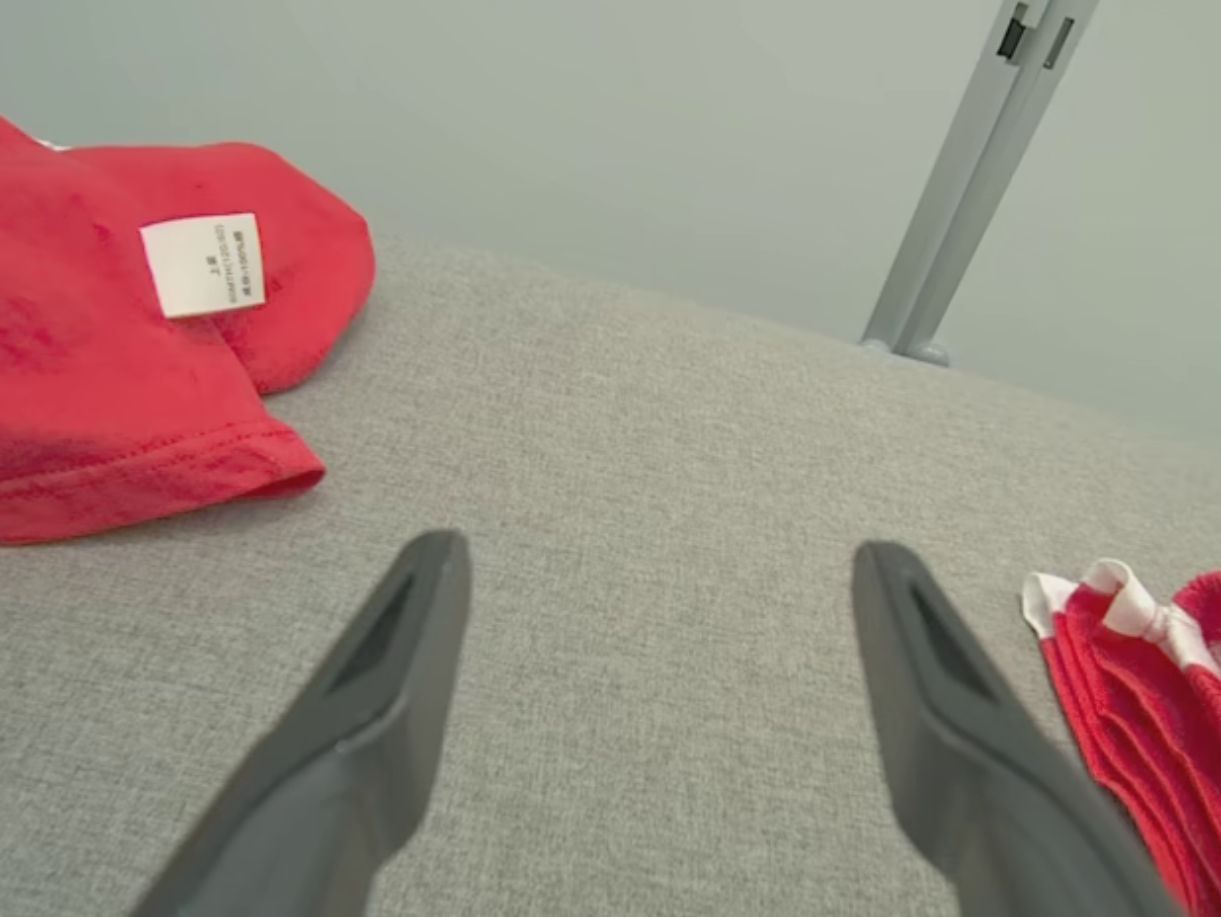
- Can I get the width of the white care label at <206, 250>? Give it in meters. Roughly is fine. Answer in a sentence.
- The white care label at <206, 250> has a width of 0.03 meters.
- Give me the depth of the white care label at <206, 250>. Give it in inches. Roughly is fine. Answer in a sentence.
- In camera coordinates, the white care label at <206, 250> has a depth of 10 inches.
